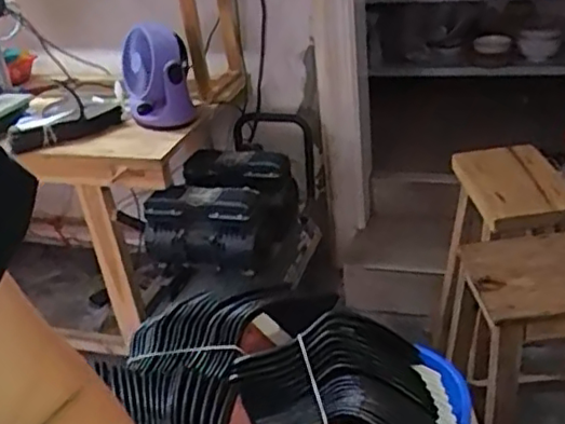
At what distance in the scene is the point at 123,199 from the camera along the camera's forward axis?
2.153 metres

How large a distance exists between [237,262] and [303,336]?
75.5 cm

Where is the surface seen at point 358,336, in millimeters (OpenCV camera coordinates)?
(94, 154, 824)

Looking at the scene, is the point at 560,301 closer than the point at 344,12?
Yes

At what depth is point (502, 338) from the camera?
107.9 centimetres

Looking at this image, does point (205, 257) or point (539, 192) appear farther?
point (205, 257)

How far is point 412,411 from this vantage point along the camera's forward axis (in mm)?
747

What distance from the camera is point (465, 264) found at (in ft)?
4.028

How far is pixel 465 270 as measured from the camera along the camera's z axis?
4.047ft

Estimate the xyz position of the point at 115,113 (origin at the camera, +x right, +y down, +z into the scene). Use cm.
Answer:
(-44.7, -26.3, 177.7)

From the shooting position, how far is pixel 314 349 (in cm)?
82.2

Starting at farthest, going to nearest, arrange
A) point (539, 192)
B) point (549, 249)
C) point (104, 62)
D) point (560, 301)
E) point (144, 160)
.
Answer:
point (104, 62)
point (144, 160)
point (539, 192)
point (549, 249)
point (560, 301)

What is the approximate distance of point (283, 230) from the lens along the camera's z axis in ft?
5.368

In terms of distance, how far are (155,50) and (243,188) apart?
0.422 m

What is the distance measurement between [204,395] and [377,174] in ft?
5.401

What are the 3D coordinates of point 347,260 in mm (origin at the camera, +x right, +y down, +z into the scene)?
(209, 157, 2132)

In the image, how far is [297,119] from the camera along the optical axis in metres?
2.074

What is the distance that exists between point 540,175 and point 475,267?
35.5 cm

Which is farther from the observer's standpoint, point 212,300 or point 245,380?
point 212,300

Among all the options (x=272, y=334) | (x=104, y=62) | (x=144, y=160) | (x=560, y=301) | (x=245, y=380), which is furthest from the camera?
(x=104, y=62)

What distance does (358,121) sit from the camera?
7.431 ft

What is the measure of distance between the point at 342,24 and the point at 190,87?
0.544 meters

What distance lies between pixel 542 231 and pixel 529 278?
204 millimetres
